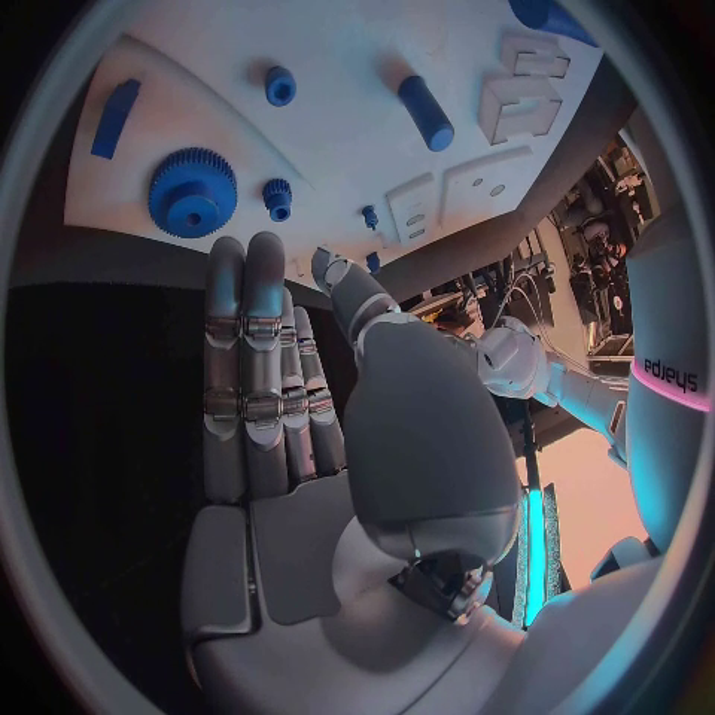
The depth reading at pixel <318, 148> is 0.105m.
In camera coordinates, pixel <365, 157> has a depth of 0.125m.
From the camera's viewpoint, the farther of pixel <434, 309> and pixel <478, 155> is pixel <434, 309>.
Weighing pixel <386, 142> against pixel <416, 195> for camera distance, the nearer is pixel <386, 142>.
